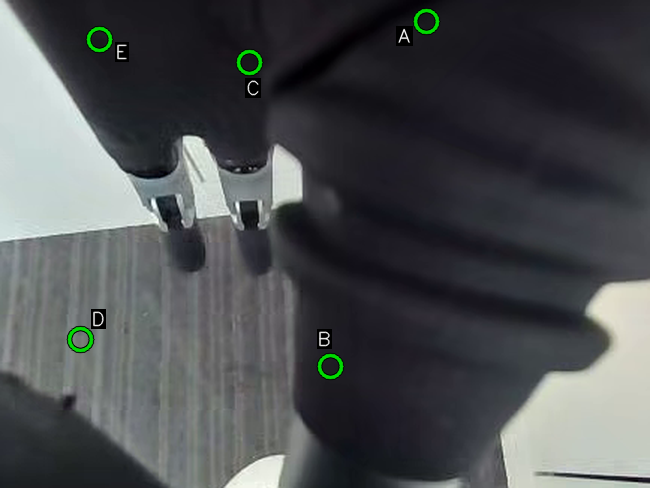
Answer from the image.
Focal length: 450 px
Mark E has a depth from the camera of 7.7 cm.
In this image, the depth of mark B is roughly 7.1 cm.
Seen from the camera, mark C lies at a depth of 7.8 cm.
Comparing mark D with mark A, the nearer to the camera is mark A.
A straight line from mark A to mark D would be 72.1 cm long.
